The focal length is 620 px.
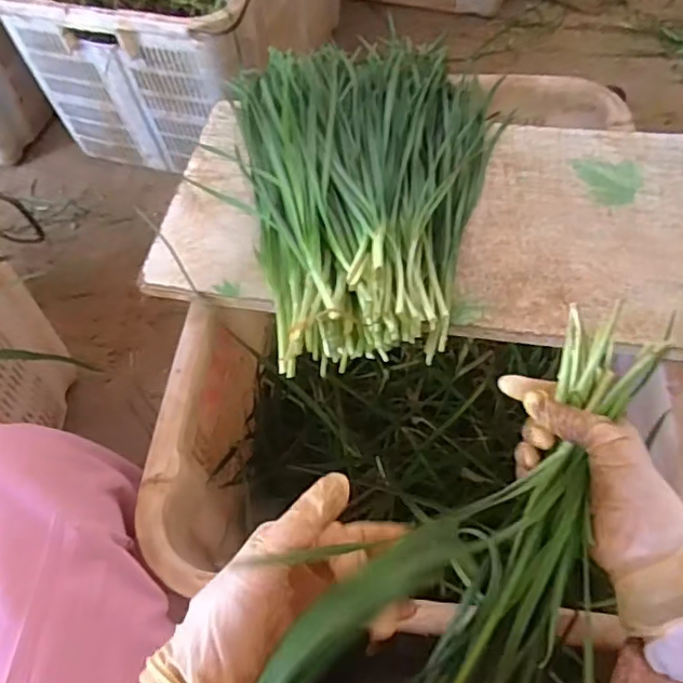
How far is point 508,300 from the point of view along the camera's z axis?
0.621 m

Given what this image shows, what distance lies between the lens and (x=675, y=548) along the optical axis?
0.377 meters

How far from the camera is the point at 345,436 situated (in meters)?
0.784

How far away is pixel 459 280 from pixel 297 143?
218 mm

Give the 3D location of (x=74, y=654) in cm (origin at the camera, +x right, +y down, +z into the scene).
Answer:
(-18.5, 21.6, 43.2)

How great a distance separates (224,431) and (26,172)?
1036mm

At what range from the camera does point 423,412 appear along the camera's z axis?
2.598 feet

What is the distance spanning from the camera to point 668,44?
1537mm

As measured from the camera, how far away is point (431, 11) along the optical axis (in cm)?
170.2

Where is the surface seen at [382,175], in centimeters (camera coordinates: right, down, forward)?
(4.1, -16.6, 62.5)

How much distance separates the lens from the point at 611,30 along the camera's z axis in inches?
62.02

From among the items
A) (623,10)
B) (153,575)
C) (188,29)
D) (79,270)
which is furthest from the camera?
(623,10)

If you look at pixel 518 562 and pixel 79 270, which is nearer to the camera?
pixel 518 562

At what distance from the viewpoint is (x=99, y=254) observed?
1.225 meters

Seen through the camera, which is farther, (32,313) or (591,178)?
(32,313)

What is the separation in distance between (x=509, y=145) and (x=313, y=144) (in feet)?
0.828

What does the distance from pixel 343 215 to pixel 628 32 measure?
4.545 ft

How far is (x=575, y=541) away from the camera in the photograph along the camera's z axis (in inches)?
16.27

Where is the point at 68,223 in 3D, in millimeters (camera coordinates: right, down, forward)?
(-555, -241, 1270)

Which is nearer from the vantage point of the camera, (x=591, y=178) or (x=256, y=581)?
(x=256, y=581)

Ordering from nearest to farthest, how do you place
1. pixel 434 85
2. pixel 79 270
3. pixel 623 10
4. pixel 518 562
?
pixel 518 562, pixel 434 85, pixel 79 270, pixel 623 10

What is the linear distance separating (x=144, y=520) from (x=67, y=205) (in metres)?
0.969

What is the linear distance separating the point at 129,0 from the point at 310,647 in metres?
1.123
